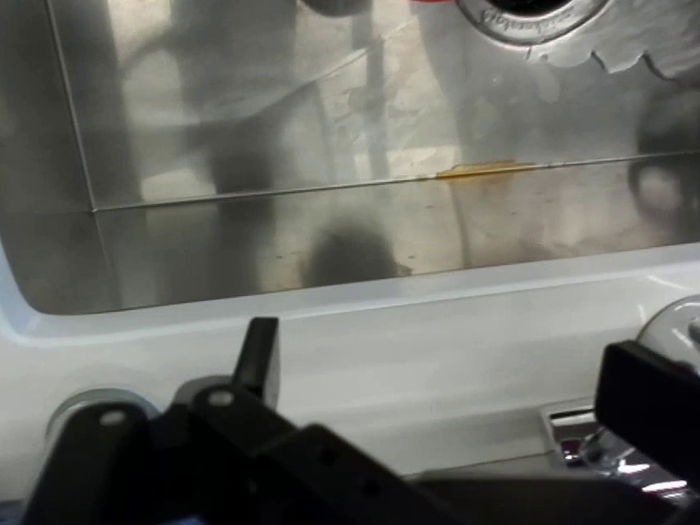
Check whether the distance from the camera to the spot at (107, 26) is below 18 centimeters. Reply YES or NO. NO
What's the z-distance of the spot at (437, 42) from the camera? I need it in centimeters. 37.3
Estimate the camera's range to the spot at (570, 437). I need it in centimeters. 20.8
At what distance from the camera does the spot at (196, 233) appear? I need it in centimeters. 32.9
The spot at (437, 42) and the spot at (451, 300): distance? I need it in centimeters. 20.1
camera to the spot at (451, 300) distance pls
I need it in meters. 0.241
